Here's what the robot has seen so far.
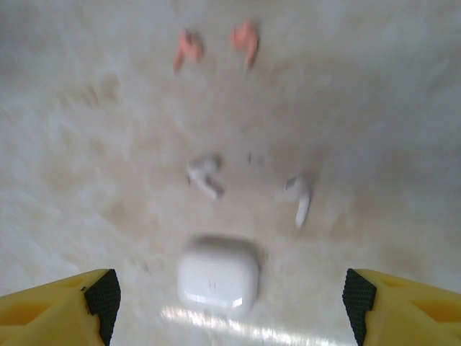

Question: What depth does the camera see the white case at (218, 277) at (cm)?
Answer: 19.7

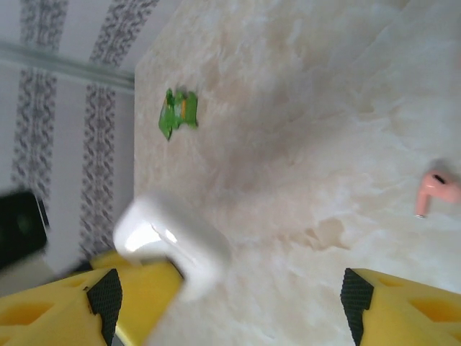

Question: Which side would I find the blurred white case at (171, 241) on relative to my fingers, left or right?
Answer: left

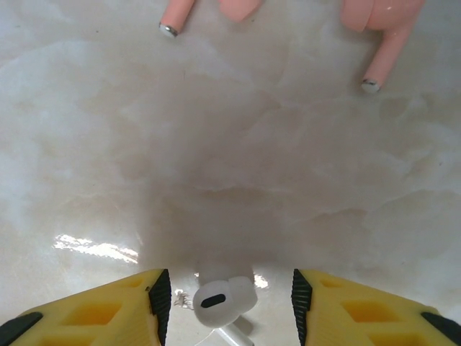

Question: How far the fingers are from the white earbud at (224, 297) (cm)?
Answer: 0.6

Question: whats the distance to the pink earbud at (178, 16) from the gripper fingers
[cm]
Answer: 8.5

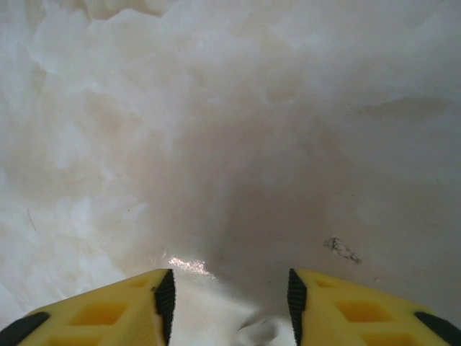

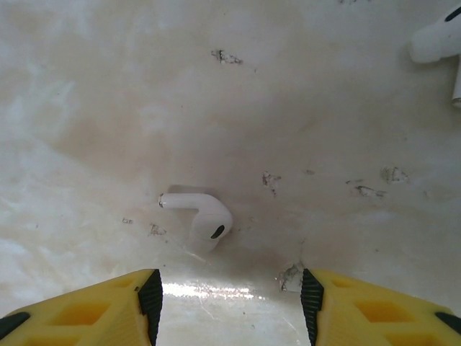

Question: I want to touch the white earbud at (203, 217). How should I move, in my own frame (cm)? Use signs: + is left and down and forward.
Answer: (1.2, -0.3, 3.3)

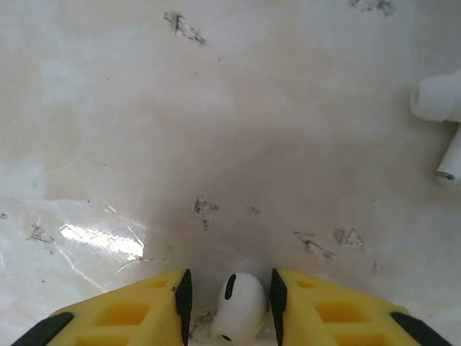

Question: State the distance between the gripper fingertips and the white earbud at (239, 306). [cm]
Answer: 1.1

